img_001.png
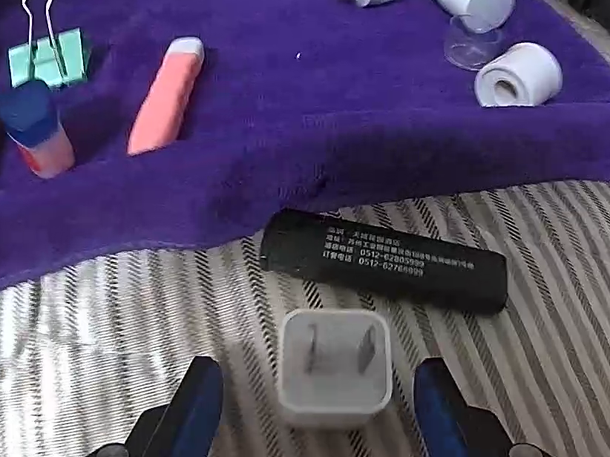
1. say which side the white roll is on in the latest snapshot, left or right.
right
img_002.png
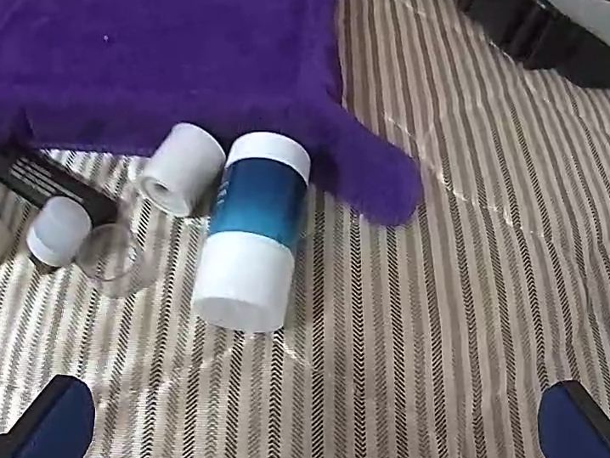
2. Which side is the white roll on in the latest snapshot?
left
